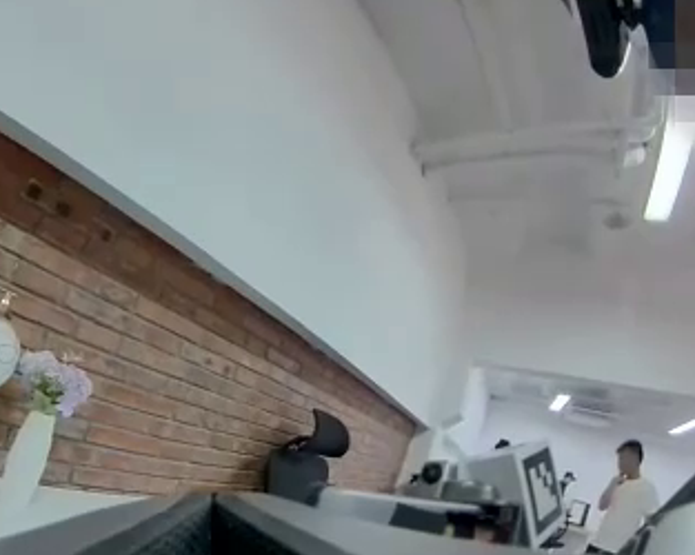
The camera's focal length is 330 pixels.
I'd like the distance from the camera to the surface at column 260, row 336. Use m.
1.142
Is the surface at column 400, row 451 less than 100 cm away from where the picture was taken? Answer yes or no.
no
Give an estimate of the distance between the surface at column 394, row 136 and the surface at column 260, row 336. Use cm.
134.0
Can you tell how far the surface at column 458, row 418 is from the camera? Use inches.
119.5
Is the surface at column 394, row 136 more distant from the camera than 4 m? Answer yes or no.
no
